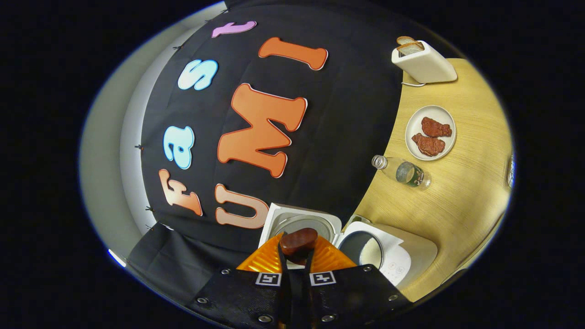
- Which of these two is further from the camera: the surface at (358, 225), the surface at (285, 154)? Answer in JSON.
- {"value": "surface at (285, 154)"}
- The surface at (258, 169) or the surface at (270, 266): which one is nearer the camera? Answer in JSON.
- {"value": "surface at (270, 266)"}
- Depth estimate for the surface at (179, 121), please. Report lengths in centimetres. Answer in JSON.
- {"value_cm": 50.8}
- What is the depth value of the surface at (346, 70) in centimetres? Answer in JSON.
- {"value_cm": 45.5}
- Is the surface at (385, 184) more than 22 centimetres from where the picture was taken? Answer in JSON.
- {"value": true}
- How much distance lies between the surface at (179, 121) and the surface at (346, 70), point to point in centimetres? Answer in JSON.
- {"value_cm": 80.0}
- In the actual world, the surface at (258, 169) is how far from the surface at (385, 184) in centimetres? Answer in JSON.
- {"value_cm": 52.3}
